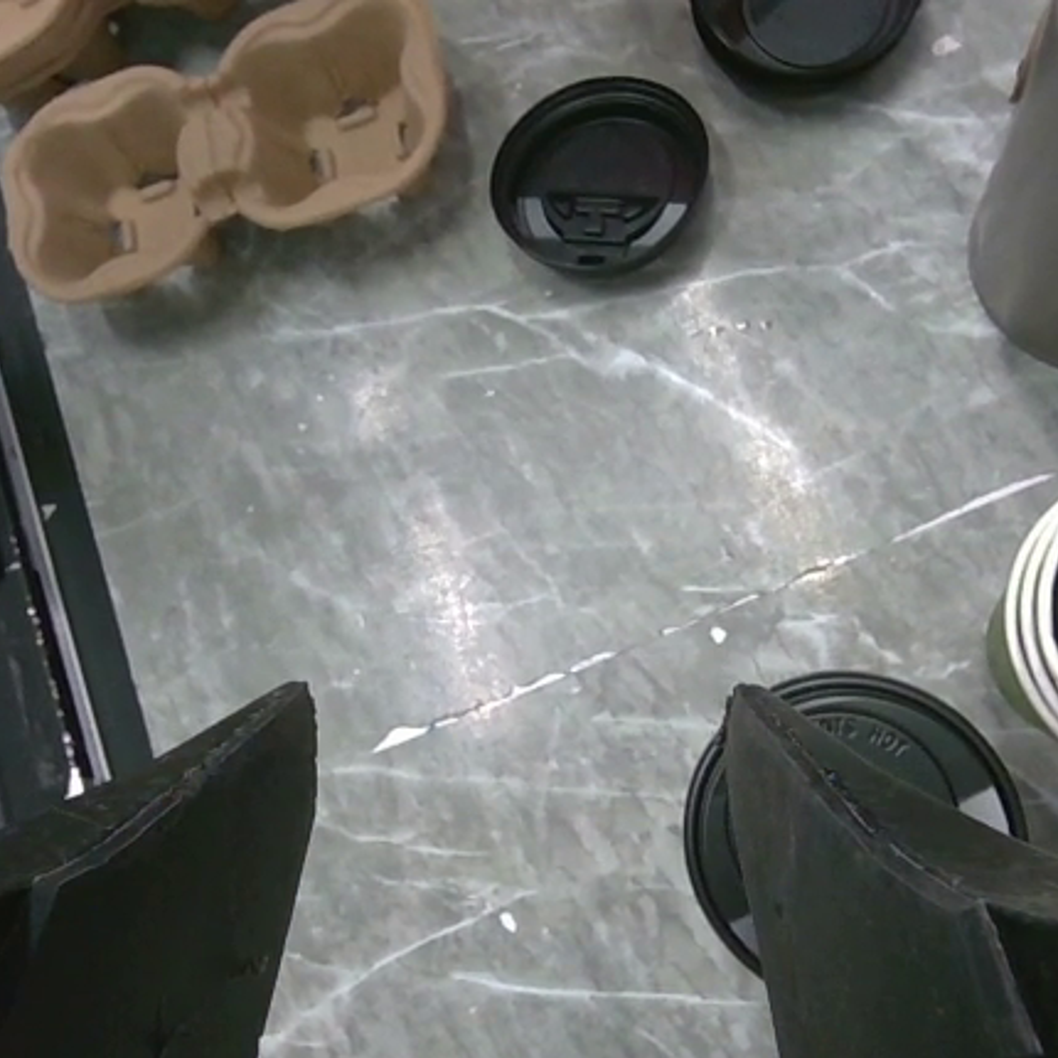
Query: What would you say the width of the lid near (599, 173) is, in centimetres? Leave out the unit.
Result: 9.0
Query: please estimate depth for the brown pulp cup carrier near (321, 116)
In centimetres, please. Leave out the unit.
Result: 45.3
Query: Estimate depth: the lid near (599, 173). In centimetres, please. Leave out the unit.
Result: 41.4
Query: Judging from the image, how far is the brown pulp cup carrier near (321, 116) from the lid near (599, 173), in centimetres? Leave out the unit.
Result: 14.2
